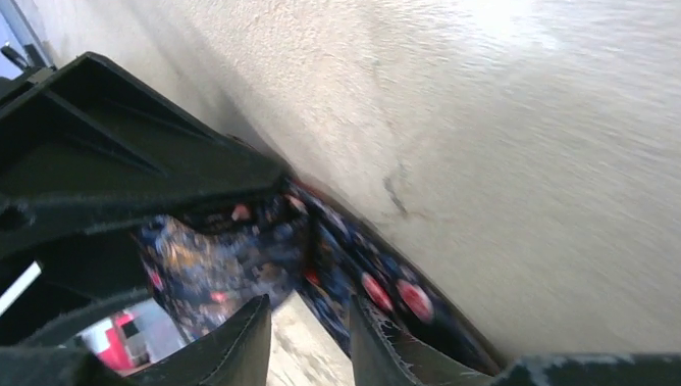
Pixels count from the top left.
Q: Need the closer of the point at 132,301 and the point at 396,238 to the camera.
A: The point at 396,238
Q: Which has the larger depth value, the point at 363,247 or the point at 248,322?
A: The point at 363,247
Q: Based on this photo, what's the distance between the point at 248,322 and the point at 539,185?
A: 2.8 in
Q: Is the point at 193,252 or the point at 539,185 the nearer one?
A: The point at 539,185
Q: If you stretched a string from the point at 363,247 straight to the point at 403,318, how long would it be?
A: 1.0 in
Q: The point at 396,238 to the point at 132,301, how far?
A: 4.2 in
